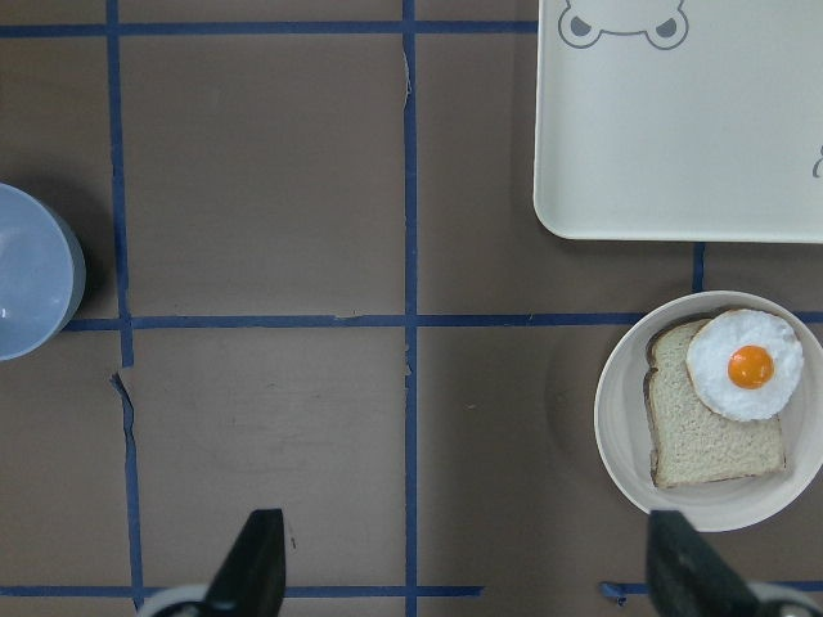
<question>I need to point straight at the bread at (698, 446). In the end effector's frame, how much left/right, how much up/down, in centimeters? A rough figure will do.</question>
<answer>right 22 centimeters and down 9 centimeters</answer>
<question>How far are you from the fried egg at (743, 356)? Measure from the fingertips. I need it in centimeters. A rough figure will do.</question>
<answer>40 centimeters</answer>
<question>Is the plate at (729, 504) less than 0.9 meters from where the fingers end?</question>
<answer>yes</answer>
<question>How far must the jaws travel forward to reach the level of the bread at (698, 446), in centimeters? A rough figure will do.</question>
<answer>32 centimeters</answer>
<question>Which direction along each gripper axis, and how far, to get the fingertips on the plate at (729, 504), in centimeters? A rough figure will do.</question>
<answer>right 25 centimeters, down 14 centimeters and forward 33 centimeters</answer>
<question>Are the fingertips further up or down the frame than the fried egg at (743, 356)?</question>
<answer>down</answer>
